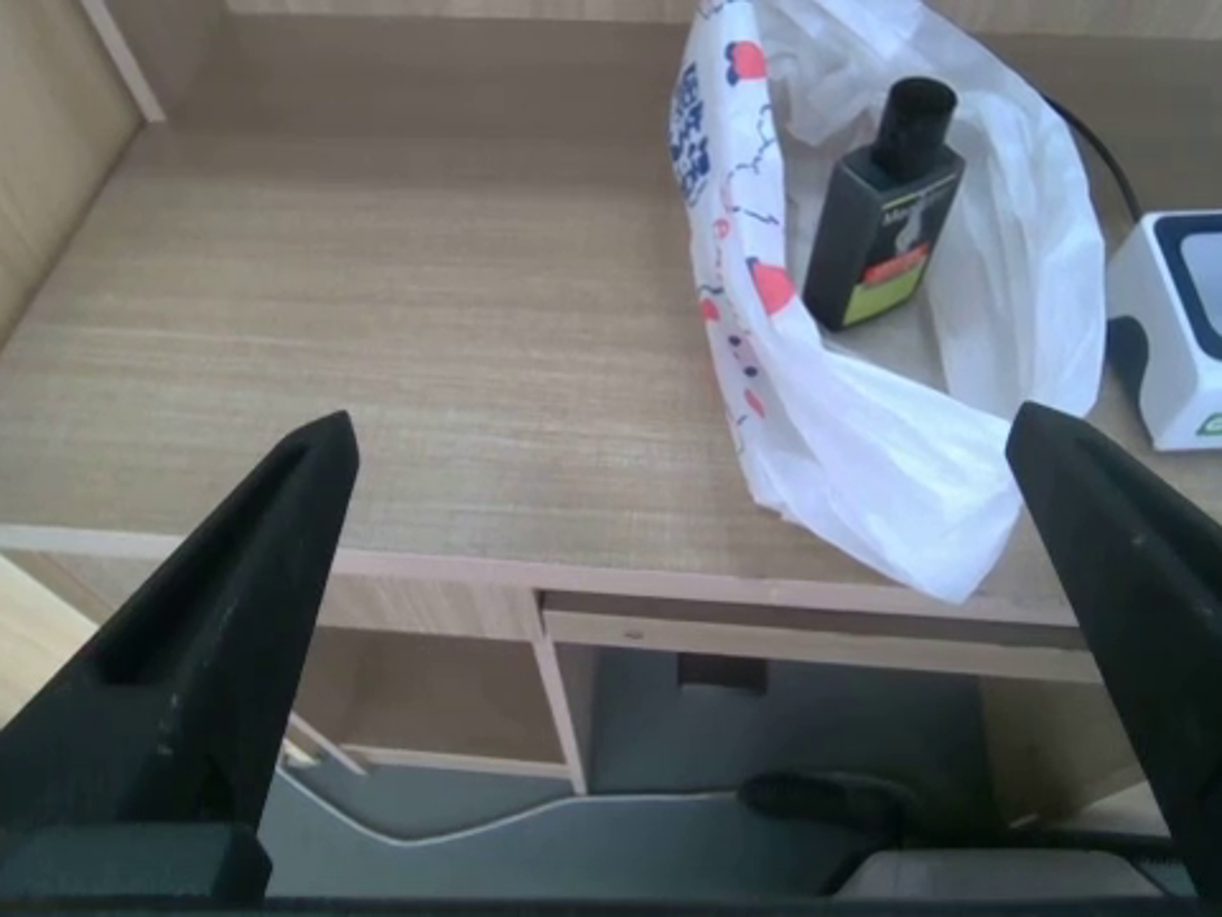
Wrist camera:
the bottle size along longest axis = 4.8 in
